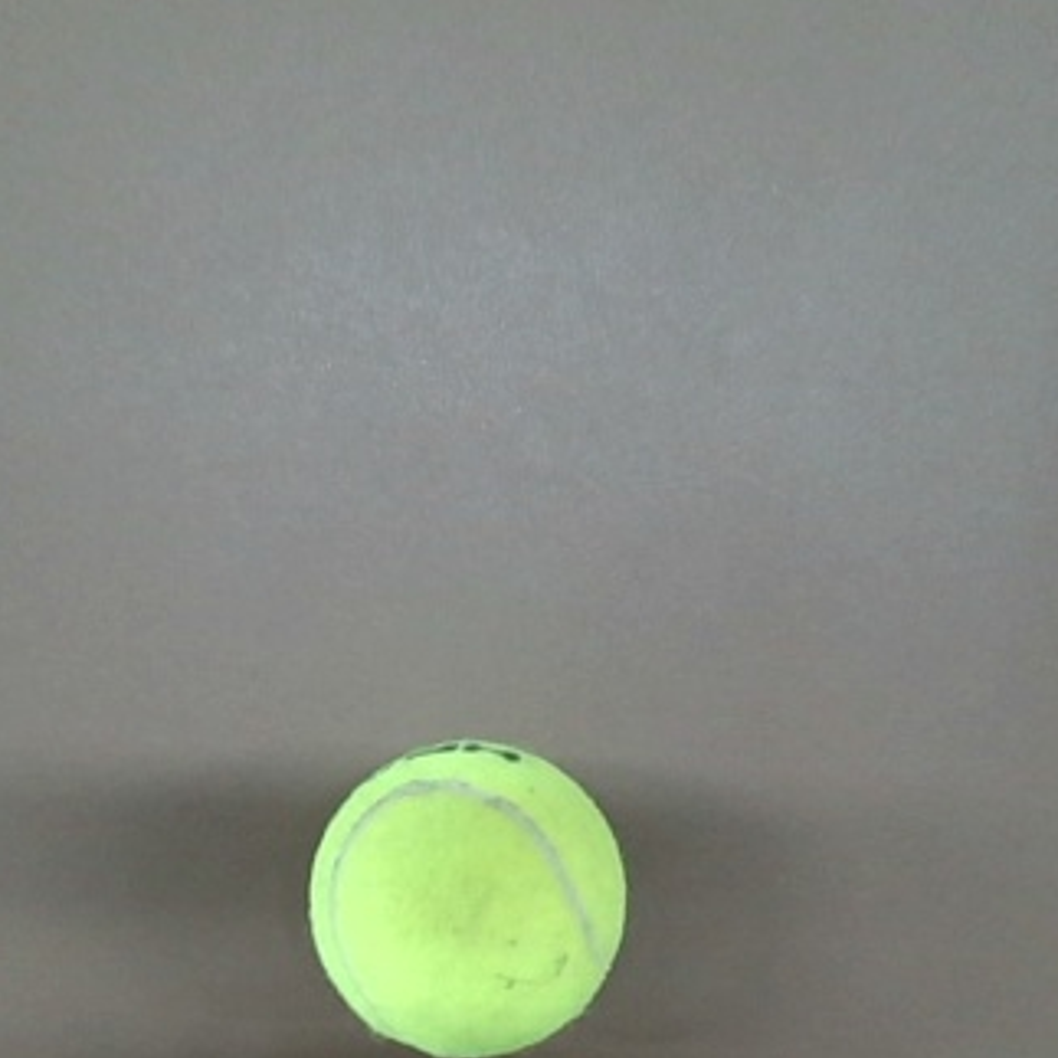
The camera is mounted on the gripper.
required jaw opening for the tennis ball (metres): 0.063
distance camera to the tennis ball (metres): 0.243
